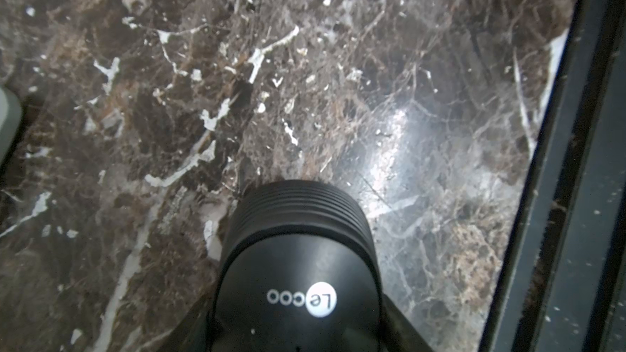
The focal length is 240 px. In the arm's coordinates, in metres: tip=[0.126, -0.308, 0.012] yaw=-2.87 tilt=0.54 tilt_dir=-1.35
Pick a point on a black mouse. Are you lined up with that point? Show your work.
Black mouse: pixel (296, 246)
Going straight down, the gripper lands at: (293, 306)
Gap right in the picture ≈ 0.000 m
Gap up in the picture ≈ 0.028 m
Picture right, in the arm's axes = (cos(yaw), sin(yaw)) = (cos(-2.87), sin(-2.87)) = (-0.963, -0.268)
Picture up, in the arm's axes = (-sin(yaw), cos(yaw)) = (0.268, -0.963)
Move = gap right · picture right + gap up · picture up = 0.000 · (-0.963, -0.268) + 0.028 · (0.268, -0.963) = (0.008, -0.027) m
New position = tip + move = (0.126, -0.308) + (0.008, -0.027) = (0.134, -0.335) m
Distance to move = √(0.008² + (-0.027)²) = 0.028 m
Lined up (within 0.02 m)? 0.028 ≥ 0.02, so no
